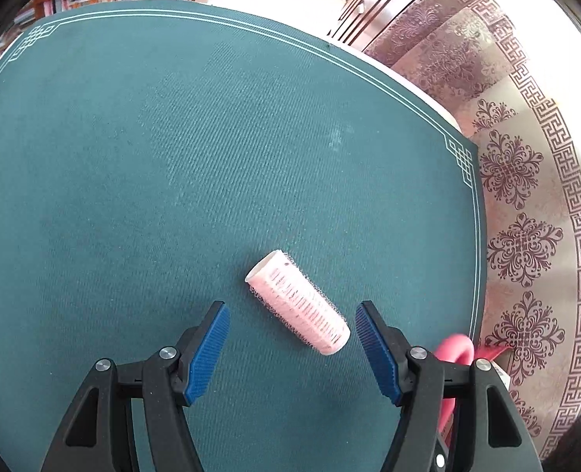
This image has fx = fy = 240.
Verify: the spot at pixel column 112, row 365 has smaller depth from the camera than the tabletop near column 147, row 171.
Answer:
yep
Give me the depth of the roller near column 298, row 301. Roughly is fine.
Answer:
approximately 13 cm
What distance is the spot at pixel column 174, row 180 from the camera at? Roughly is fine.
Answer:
approximately 13 cm
